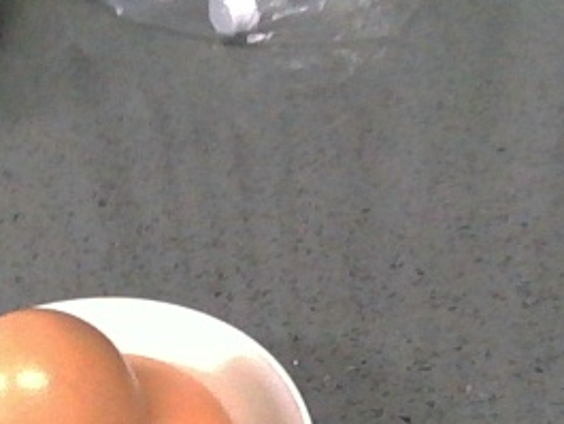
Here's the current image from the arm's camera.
<question>is pixel (x=371, y=356) nearer to camera compared to pixel (x=347, y=220)
Answer yes or no.</question>
<answer>Yes</answer>
<question>Estimate how far from the lens pixel (x=282, y=235) is. Use a full sentence.</question>
<answer>Along the camera's viewing axis, pixel (x=282, y=235) is 33.1 cm out.</answer>
<question>How far off is pixel (x=73, y=261) from whoever took this picture? Use a full sentence.</question>
<answer>Pixel (x=73, y=261) is at a depth of 32.5 cm.</answer>
